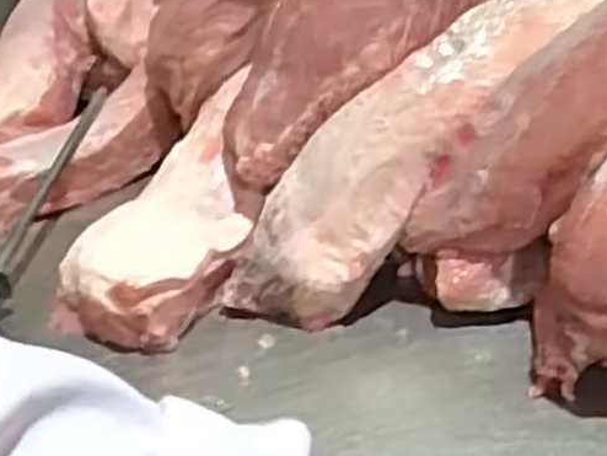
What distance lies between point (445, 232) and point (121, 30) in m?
0.527

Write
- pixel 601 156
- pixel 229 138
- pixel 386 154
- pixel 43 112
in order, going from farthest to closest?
pixel 43 112
pixel 229 138
pixel 386 154
pixel 601 156

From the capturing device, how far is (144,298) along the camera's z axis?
0.770 meters

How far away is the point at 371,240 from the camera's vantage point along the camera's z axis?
0.781m

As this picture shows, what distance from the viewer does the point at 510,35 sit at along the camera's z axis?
794 millimetres

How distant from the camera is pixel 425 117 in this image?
780 millimetres

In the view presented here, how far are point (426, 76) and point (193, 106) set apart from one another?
0.275 metres

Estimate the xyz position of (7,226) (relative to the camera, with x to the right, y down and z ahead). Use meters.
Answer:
(-0.287, -0.001, 0.953)

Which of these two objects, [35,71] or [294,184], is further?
[35,71]

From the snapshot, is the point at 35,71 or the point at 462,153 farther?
the point at 35,71

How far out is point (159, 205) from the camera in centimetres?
86.5

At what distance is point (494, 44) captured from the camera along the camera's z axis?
2.610 ft

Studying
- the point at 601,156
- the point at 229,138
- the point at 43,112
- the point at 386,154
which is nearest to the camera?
the point at 601,156

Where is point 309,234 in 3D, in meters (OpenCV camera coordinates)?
(0.005, 0.005, 0.791)

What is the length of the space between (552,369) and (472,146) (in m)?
0.186

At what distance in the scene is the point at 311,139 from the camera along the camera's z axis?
797 mm

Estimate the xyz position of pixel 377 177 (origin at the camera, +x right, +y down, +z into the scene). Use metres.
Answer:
(0.060, -0.041, 0.778)

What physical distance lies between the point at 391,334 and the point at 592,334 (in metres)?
0.188

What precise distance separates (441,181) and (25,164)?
16.74 inches

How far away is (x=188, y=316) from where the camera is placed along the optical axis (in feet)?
2.655

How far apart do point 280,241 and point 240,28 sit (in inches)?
9.42

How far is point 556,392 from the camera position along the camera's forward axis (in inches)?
27.68

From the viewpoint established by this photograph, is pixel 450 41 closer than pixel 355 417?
No
